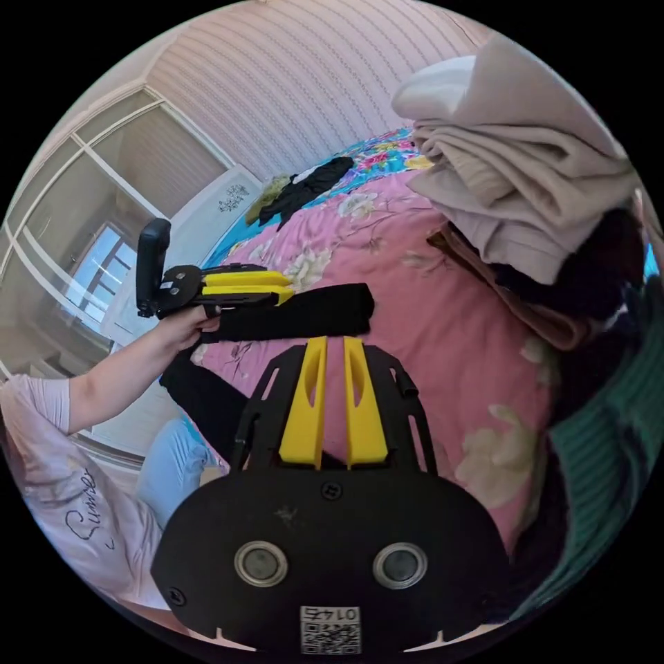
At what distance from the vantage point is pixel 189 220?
3.695 feet

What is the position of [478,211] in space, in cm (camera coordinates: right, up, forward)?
(12.6, 10.9, 11.7)

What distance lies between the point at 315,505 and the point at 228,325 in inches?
19.24

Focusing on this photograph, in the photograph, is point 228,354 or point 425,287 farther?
point 228,354

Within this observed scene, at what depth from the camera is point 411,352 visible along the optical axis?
20.8cm

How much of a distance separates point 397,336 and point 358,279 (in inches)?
5.31

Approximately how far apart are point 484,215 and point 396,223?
234 millimetres

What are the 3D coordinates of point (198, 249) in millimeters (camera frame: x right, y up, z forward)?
(-1045, 704, 1227)

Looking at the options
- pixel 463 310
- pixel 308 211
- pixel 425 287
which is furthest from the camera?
pixel 308 211

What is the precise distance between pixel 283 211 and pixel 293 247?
0.402 meters

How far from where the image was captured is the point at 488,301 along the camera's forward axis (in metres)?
0.184

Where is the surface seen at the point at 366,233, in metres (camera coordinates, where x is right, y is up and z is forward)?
(0.072, 0.216, 0.362)

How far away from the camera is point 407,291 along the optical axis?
0.250 metres

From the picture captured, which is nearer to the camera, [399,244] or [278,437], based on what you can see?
[278,437]

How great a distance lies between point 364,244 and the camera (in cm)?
35.2

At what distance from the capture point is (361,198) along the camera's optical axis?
437 millimetres

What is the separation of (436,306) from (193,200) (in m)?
1.906

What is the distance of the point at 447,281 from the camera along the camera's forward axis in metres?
0.225

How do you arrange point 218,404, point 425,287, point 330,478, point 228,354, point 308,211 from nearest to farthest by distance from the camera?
point 330,478 < point 425,287 < point 218,404 < point 228,354 < point 308,211

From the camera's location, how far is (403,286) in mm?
258

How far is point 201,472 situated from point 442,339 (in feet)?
2.460

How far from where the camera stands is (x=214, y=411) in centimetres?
34.7

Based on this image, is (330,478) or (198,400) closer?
(330,478)
